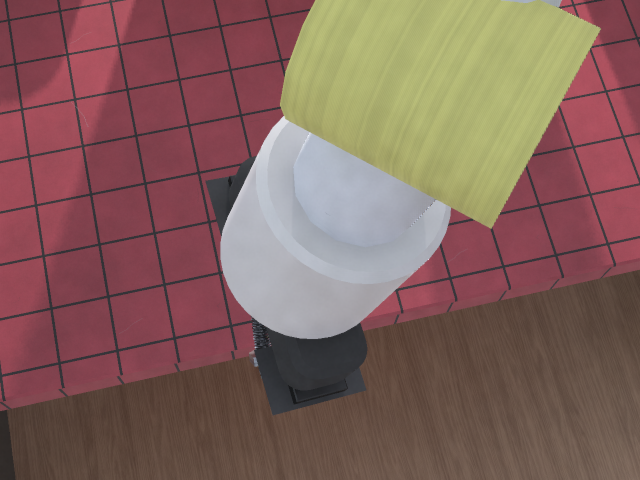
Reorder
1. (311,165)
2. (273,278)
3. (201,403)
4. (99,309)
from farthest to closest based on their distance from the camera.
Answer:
(201,403), (99,309), (273,278), (311,165)

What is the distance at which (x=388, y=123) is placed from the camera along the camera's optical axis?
237mm

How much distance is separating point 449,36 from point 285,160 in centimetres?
9.9

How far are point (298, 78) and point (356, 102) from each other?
0.02 meters

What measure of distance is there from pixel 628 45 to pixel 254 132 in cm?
31.4

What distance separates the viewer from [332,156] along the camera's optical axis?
11.00 inches

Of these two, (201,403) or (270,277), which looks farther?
(201,403)

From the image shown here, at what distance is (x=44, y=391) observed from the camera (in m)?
0.70

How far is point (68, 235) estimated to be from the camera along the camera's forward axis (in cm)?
73.5

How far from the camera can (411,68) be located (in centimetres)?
23.1

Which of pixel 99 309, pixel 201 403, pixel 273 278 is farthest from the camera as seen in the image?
pixel 201 403

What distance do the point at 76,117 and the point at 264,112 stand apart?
0.15m

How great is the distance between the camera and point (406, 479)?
137.5 centimetres

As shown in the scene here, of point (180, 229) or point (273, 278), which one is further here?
point (180, 229)

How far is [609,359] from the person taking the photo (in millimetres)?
1444

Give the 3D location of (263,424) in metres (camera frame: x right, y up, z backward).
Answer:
(-0.080, -0.261, -1.396)

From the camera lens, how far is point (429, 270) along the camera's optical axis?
2.408 feet

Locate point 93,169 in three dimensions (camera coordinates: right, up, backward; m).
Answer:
(-0.173, 0.054, -0.754)

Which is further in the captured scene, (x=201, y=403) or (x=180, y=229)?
(x=201, y=403)

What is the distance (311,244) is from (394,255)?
27 millimetres

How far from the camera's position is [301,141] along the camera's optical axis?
32.0 cm

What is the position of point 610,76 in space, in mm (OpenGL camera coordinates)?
(234, 132, -796)

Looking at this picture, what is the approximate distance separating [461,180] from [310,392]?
0.18m
